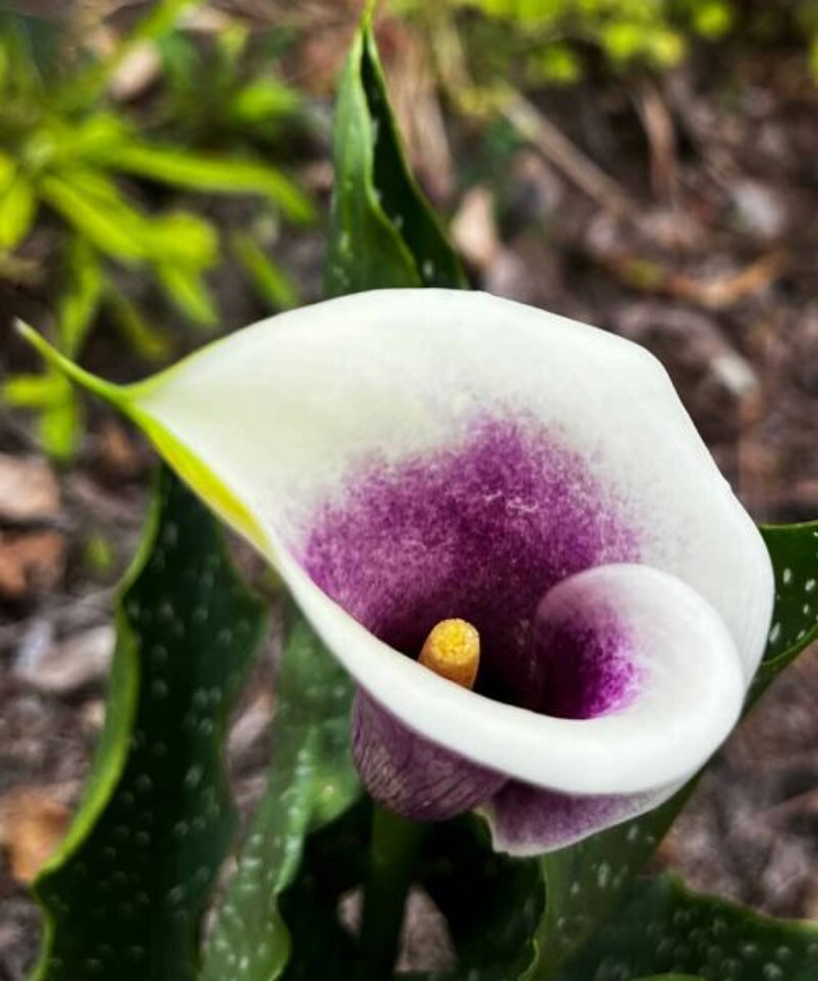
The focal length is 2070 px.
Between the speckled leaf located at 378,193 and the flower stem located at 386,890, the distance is 3.7 inches.
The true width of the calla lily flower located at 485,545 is 2.7 inches.
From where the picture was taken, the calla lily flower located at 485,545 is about 9.5 inches away.
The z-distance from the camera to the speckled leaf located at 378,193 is 11.3 inches.
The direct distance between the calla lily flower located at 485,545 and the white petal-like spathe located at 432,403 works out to 1.0 inches.
